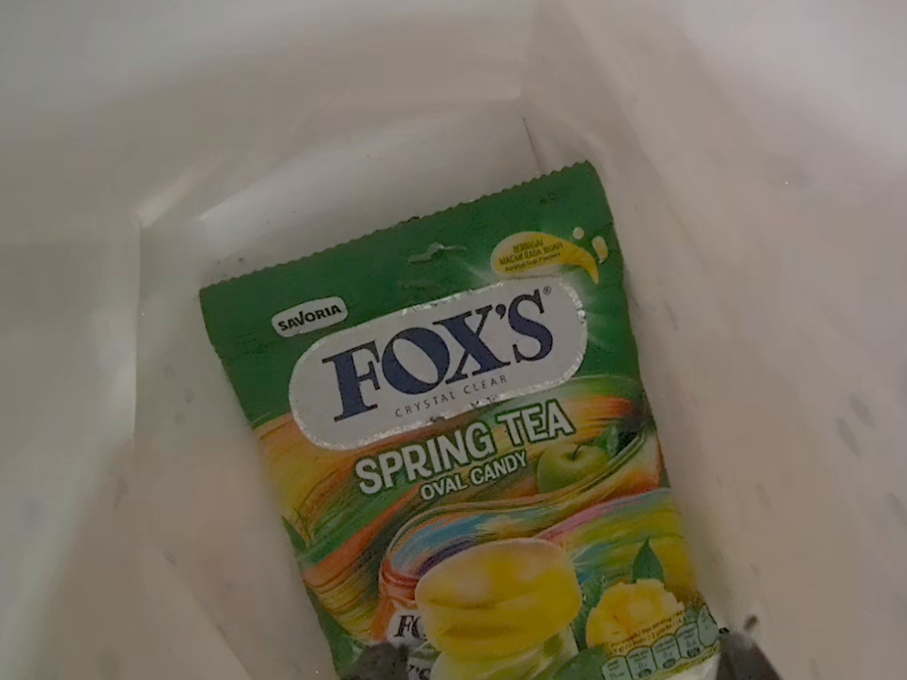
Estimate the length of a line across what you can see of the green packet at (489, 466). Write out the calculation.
Real size ≈ 12.1 cm
Endpoints: (287, 534), (650, 413)
Size in pixels = √((650 − 287)² + (534 − 413)²) = 383 px
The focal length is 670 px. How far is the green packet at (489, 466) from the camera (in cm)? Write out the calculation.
Depth = focal length × real size ÷ size in pixels = 670 × 12.1 ÷ 383 = 21.2 cm
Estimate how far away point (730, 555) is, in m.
0.186
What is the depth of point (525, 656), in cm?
20.8
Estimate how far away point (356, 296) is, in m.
0.212
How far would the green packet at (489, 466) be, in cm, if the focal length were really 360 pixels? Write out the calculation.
Depth = focal length × real size ÷ size in pixels = 360 × 12.1 ÷ 383 = 11.4 cm
